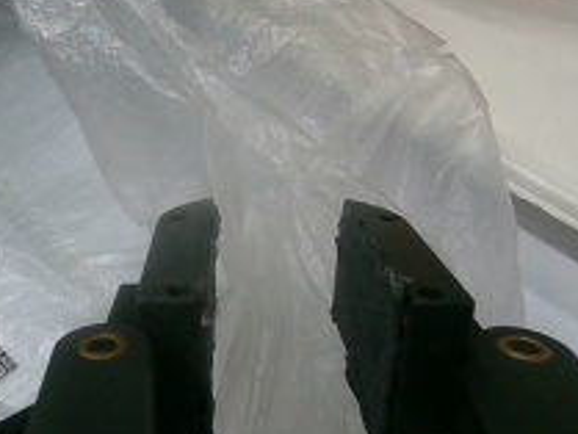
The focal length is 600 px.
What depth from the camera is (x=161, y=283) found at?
78 millimetres

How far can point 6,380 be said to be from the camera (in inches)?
6.57

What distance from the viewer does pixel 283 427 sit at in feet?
0.51

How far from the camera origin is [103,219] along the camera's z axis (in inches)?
7.91

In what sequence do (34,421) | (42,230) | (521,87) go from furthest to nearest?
(521,87) > (42,230) > (34,421)

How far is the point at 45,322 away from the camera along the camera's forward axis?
178mm

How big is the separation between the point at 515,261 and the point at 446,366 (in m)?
0.11

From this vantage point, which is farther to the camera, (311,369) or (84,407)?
(311,369)

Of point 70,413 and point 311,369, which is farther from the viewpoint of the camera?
point 311,369

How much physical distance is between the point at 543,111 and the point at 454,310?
164 millimetres

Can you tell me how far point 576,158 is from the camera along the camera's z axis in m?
0.20

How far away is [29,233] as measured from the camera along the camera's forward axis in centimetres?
19.7

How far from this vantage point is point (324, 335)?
0.17m

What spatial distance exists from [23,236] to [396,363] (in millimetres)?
159

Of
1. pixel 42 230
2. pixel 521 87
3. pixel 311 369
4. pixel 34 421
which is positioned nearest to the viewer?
pixel 34 421

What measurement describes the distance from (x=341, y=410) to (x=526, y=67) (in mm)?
148

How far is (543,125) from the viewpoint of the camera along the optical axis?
21.4 cm

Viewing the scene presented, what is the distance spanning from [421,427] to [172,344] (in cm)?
3.3

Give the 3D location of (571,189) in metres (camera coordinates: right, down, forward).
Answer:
(0.086, -0.008, 0.197)

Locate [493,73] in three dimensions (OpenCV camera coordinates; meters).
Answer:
(0.074, -0.053, 0.232)

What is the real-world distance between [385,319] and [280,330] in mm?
90

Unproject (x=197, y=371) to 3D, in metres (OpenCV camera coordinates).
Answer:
(-0.012, 0.020, 0.075)
